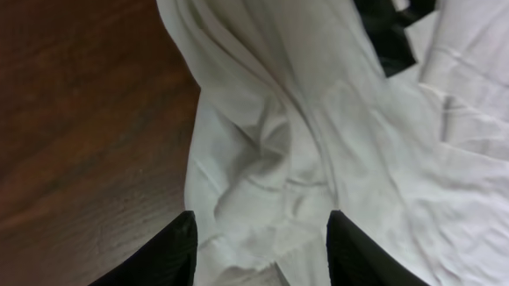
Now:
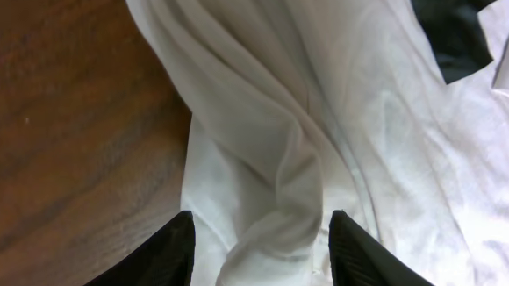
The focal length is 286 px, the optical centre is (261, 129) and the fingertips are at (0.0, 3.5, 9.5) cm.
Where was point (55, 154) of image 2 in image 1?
[95, 119]
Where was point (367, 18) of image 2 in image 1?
[328, 29]
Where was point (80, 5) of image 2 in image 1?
[122, 10]
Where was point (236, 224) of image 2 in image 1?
[229, 175]
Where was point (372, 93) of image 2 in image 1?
[331, 81]
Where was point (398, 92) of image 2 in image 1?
[350, 82]
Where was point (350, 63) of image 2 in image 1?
[315, 59]
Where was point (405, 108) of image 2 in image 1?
[355, 93]
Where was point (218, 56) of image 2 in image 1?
[223, 49]
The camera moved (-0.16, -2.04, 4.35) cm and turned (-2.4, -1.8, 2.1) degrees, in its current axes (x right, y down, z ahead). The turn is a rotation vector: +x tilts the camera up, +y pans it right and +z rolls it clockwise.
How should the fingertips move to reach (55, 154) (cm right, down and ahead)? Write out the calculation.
Same point in image 1: (95, 119)
Lens distortion: small
With the camera's turn undone = (95, 119) rotated by (2.4, 1.8, -2.1) degrees = (106, 113)
Parallax in x = 106 - 55 = 51 px
Pixels from centre = 106 - 261 = -155 px
Depth = (focal length · move right - pixels from centre · move ahead) / parallax = (286 · (-0.16) - (-155) · 4.35) / 51 = (-45.76 - (-674.25)) / 51 = 628.49 / 51 = 12.3 cm
Right of the camera = (x - centre x) · depth / focal length = (55 - 261) · 12.3 / 286 = -8.9 cm
Down from the camera = (y - centre y) · depth / focal length = (154 - 129) · 12.3 / 286 = 1.1 cm
Offset = (right, down, depth) - fingertips = (-8.9, 1.1, 12.3) - (0.0, 3.5, 9.5) = (-8.9, -2.4, 2.8) cm
Is that point where the fingertips would close? no
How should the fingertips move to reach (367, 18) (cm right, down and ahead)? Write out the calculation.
Same point in image 1: (328, 29)
Lens distortion: small
With the camera's turn undone = (328, 29) rotated by (2.4, 1.8, -2.1) degrees = (335, 12)
Parallax in x = 335 - 367 = -32 px
Pixels from centre = 335 - 261 = 74 px
Depth = (focal length · move right - pixels from centre · move ahead) / parallax = (286 · (-0.16) - 74 · 4.35) / (-32) = (-45.76 - 321.9) / (-32) = -367.66 / (-32) = 11.5 cm
Right of the camera = (x - centre x) · depth / focal length = (367 - 261) · 11.5 / 286 = 4.3 cm
Down from the camera = (y - centre y) · depth / focal length = (18 - 129) · 11.5 / 286 = -4.5 cm
Offset = (right, down, depth) - fingertips = (4.3, -4.5, 11.5) - (0.0, 3.5, 9.5) = (4.3, -8.0, 2.0) cm
Is that point where the fingertips would close? no
